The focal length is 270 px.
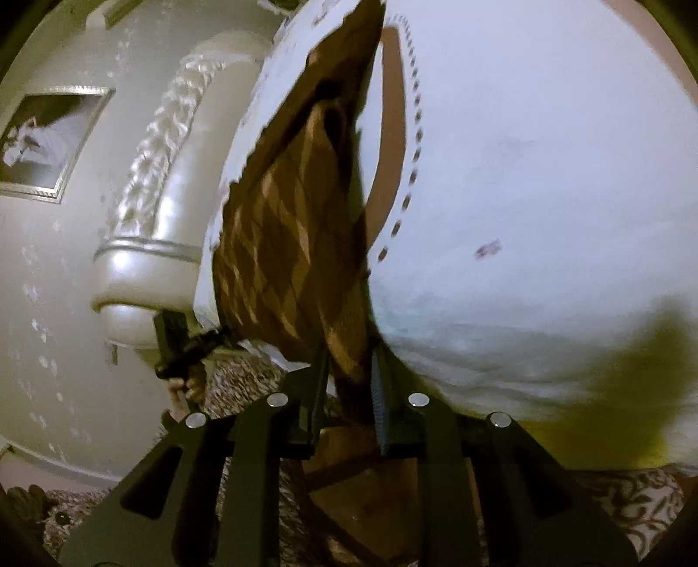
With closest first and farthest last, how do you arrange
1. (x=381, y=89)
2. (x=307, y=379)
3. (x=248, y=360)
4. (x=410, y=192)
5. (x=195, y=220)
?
(x=307, y=379) → (x=410, y=192) → (x=381, y=89) → (x=248, y=360) → (x=195, y=220)

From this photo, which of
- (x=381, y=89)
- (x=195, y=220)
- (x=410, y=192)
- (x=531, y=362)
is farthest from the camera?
(x=195, y=220)

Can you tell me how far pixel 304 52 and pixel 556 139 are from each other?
1.981 ft

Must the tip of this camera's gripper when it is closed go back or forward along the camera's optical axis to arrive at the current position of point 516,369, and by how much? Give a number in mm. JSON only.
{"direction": "back", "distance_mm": 55}

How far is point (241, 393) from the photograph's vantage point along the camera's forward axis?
0.365 m

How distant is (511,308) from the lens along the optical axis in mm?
75

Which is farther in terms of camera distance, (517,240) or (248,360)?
(248,360)

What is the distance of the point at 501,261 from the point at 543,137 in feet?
0.162

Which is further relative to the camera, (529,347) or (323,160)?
(323,160)

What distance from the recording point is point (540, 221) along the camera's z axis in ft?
0.224

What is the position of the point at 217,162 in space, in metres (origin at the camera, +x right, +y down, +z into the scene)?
(-0.612, -0.549, 1.054)

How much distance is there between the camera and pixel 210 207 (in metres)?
1.023

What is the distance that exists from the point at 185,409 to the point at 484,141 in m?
0.505

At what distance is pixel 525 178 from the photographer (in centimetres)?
7.2

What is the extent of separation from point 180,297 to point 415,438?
112.3 cm

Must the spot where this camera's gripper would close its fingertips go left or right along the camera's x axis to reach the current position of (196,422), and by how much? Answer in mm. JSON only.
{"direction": "left", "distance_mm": 46}

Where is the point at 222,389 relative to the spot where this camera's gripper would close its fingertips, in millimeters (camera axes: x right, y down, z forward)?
(-203, 137, 239)

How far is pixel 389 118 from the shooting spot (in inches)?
5.03

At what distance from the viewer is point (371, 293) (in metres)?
0.127

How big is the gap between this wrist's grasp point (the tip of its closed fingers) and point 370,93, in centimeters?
16.2

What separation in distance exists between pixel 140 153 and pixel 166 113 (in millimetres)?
281

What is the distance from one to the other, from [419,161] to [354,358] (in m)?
0.093

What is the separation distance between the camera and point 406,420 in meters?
0.070

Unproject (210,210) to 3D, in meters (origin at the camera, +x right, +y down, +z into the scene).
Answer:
(-0.600, -0.305, 1.025)

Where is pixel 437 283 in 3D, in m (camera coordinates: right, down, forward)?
(0.033, 0.001, 0.097)

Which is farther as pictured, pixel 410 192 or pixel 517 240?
pixel 410 192

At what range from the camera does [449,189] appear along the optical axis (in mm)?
97
